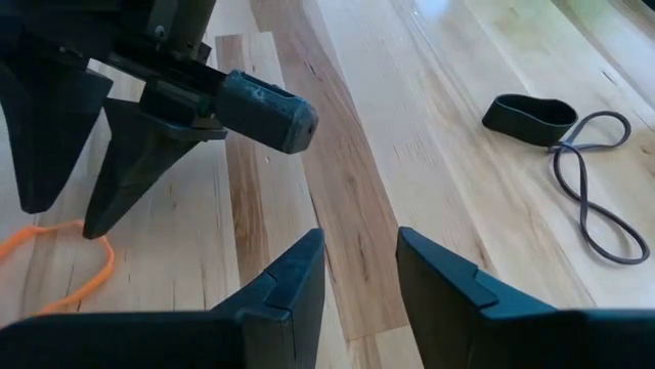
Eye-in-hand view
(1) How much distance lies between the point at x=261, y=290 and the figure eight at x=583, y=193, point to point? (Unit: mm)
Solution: 218
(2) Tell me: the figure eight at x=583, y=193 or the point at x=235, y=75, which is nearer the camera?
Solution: point at x=235, y=75
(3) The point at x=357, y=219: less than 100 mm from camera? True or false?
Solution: false
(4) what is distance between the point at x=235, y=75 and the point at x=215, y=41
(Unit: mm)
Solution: 159
